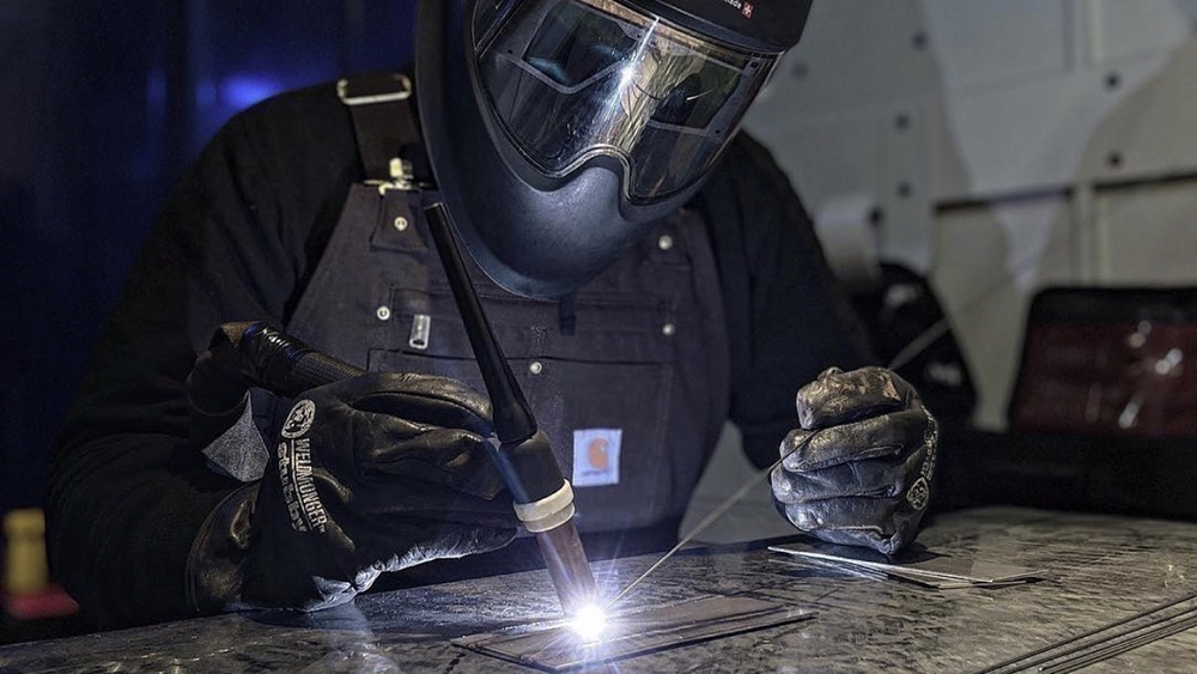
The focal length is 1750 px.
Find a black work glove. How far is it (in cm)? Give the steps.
Location: (356, 496)
Endpoints: (190, 584), (490, 426)
Size in pixels = √((490 - 190)² + (584 - 426)²) = 339 px
Real size ≈ 20.5 cm
Depth = focal length · real size / size in pixels = 1750 · 20.5 / 339 = 105.8 cm
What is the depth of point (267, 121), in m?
1.377
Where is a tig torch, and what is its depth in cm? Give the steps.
Location: (505, 401)
Endpoints: (225, 326), (595, 584)
Size in pixels = √((595 - 225)² + (584 - 326)²) = 451 px
Real size ≈ 26.1 cm
Depth = focal length · real size / size in pixels = 1750 · 26.1 / 451 = 101.3 cm
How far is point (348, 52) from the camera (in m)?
1.569
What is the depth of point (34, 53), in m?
1.366
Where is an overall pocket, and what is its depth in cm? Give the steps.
Location: (567, 387)
Endpoints: (393, 291), (668, 454)
Size in pixels = √((668 - 393)² + (454 - 291)²) = 320 px
Real size ≈ 25.3 cm
Depth = focal length · real size / size in pixels = 1750 · 25.3 / 320 = 138.4 cm
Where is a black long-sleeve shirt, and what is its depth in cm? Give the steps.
Location: (263, 278)
Endpoints: (78, 398), (808, 230)
Size in pixels = √((808 - 78)² + (398 - 230)²) = 749 px
Real size ≈ 56.3 cm
Depth = focal length · real size / size in pixels = 1750 · 56.3 / 749 = 131.5 cm
